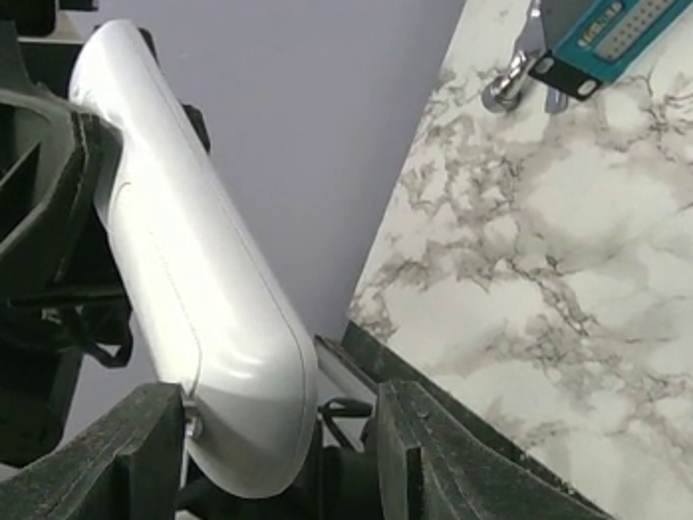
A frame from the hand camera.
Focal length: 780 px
Q1. How much is the distance from the point at (8, 451) to the point at (616, 421)?
(A) 530 mm
(B) 164 mm
(C) 91 mm
(D) 295 mm
A1. D

Q2. How far from the camera would you say the point at (616, 421) is?
(A) 242 mm
(B) 363 mm
(C) 819 mm
(D) 546 mm
A2. B

Q3. Which would the camera see as farther away: the point at (288, 340) or the point at (646, 296)?
(A) the point at (646, 296)
(B) the point at (288, 340)
A3. A

